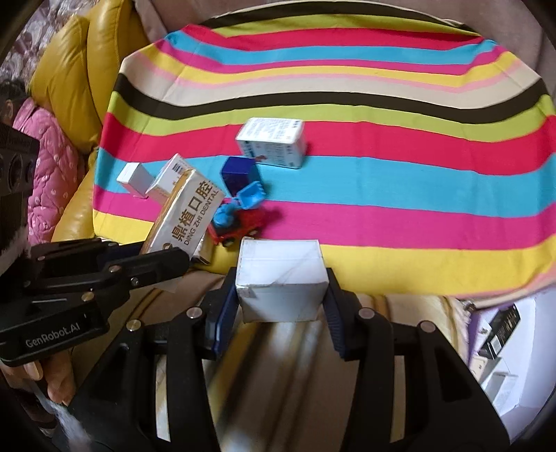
Checking: how far is point (422, 305) from the plain white carton located at (280, 279) (m)? Leave out the unit. -> 0.115
Is the plain white carton located at (280, 279) more remote from the camera than point (400, 74)? -> No.
If you measured straight from point (379, 81) to point (400, 74) with a ruler, what would you get (m)? Leave out the unit. -> 0.071
which is deeper point (220, 127) or point (308, 283) -> point (220, 127)
